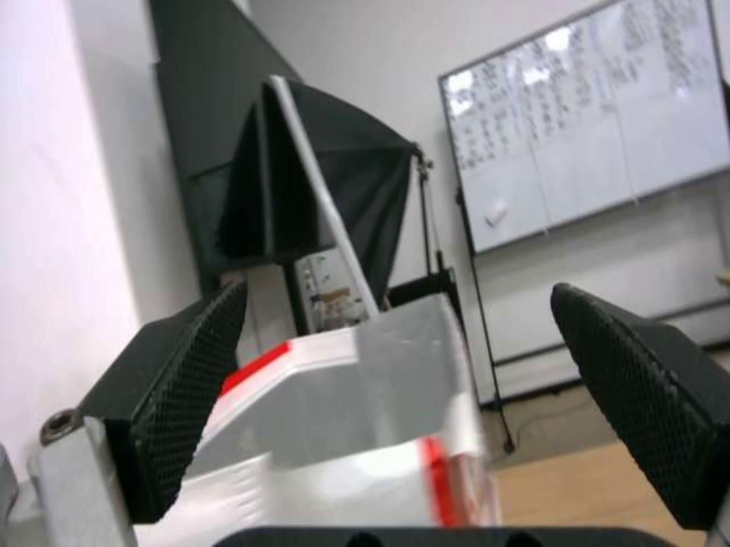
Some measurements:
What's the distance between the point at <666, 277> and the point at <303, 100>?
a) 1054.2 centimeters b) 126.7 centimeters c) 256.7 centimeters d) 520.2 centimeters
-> c)
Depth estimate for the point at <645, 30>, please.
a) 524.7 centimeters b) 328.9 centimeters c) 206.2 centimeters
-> c)
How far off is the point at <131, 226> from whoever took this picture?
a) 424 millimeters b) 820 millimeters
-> b)
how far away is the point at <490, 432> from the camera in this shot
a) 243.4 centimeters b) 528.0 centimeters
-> a)
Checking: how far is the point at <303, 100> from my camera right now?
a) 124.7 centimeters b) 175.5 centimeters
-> a)
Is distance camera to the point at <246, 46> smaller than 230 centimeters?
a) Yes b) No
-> a)
